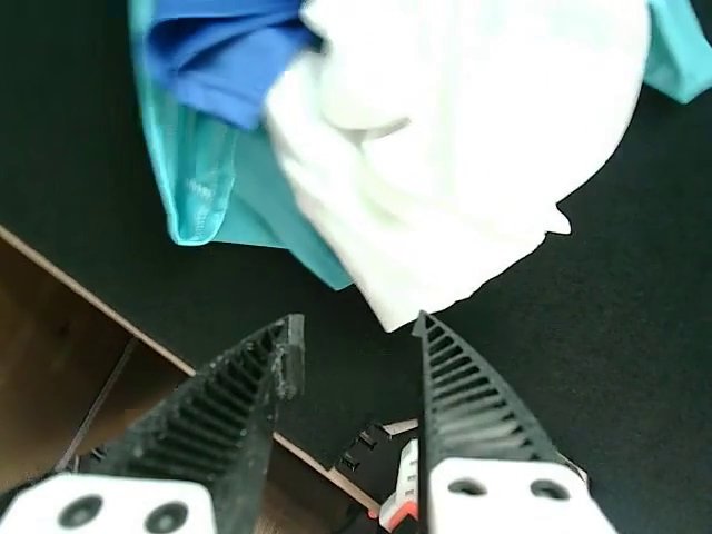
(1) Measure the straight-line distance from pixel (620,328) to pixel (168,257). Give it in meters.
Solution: Around 0.310 metres.
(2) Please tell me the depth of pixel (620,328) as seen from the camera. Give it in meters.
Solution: It's 0.306 metres away.
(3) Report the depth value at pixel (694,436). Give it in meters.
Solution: Approximately 0.300 metres.
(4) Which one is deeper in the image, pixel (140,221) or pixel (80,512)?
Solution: That's pixel (140,221).
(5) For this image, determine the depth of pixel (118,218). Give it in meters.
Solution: 0.390 metres from the camera.
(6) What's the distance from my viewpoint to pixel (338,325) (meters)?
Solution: It's 0.331 metres away.
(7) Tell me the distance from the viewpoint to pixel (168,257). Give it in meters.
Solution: 0.374 metres or so.
